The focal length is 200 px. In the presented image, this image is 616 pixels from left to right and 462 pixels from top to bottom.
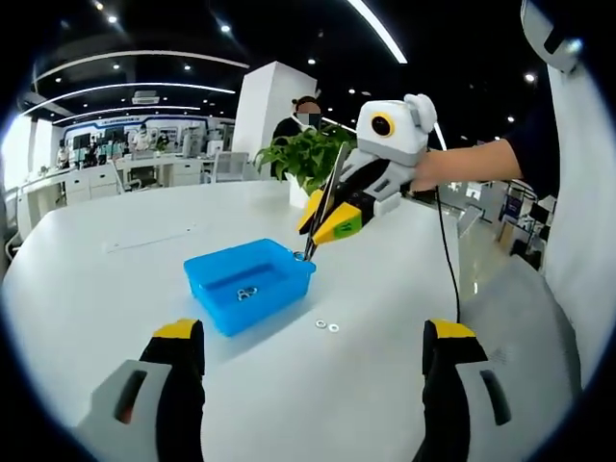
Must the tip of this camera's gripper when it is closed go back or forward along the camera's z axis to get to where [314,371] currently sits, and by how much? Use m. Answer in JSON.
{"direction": "forward", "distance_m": 0.071}

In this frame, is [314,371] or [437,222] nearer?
[314,371]

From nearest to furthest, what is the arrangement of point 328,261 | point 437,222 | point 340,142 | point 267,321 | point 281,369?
point 281,369 → point 267,321 → point 328,261 → point 340,142 → point 437,222

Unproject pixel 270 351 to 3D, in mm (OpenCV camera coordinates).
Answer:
(-47, 139, 202)

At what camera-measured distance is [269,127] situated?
2920mm

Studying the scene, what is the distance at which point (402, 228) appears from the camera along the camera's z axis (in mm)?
768

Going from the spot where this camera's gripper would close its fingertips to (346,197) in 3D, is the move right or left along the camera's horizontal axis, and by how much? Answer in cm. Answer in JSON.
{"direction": "right", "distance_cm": 3.3}

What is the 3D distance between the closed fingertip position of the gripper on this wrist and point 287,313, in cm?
16.9

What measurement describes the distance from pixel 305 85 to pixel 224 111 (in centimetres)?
313.8

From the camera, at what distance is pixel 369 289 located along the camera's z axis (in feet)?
1.162

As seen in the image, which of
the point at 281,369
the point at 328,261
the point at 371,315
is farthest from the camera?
the point at 328,261

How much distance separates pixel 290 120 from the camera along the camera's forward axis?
1.525 metres

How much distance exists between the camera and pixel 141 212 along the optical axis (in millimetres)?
495

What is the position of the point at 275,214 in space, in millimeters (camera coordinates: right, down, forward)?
(-122, -59, 679)

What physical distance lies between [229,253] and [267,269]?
0.266 feet

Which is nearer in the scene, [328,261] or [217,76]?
[328,261]

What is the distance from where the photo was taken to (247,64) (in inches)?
109.93

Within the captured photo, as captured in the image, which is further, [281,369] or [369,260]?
[369,260]

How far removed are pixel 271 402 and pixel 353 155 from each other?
0.286 metres

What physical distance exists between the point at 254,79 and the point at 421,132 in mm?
3909

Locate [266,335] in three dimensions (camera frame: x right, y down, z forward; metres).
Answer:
(-0.057, 0.129, 0.225)

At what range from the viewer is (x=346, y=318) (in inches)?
10.93

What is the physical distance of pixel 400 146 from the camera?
183mm

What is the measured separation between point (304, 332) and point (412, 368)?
0.152 m

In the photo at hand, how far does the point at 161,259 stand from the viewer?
1.024 feet

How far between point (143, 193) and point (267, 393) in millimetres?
953

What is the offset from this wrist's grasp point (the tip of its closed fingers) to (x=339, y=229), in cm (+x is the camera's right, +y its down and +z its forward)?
(2.1, -6.0, 6.4)
